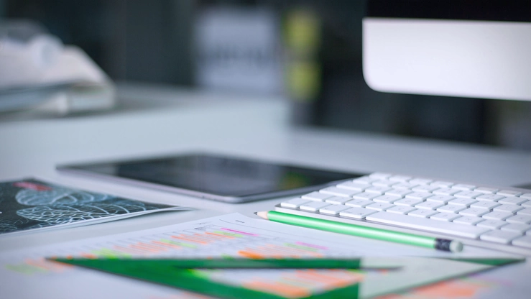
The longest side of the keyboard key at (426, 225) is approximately 9 centimetres.
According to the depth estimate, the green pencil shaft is 76 centimetres from the camera.
